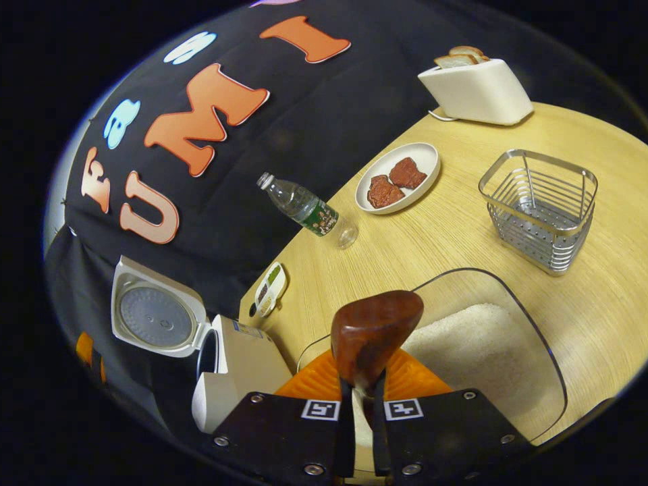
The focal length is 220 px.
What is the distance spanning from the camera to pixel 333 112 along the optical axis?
0.519 meters

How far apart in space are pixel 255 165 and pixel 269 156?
0.168ft

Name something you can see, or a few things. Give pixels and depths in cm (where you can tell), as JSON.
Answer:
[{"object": "wooden spoon", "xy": [372, 334], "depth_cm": 7.2}, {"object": "rice", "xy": [480, 344]}]

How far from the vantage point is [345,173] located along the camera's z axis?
0.645m

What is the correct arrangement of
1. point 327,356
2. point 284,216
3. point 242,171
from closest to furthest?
point 327,356 < point 242,171 < point 284,216

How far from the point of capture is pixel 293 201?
360mm

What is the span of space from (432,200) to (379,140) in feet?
1.246

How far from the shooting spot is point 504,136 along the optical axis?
241 mm

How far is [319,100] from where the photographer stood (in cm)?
49.3

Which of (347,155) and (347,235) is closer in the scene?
(347,235)

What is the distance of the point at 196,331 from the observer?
1.364ft

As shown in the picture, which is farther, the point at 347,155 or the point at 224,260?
the point at 224,260

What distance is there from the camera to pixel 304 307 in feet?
1.467

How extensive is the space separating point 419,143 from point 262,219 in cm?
54.0

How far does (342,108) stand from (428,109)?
0.278 metres

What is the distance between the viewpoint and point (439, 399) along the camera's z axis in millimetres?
54

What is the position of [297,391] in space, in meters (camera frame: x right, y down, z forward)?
(-0.016, 0.075, 0.077)

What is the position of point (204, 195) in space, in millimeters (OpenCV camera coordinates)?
(-398, -174, 623)
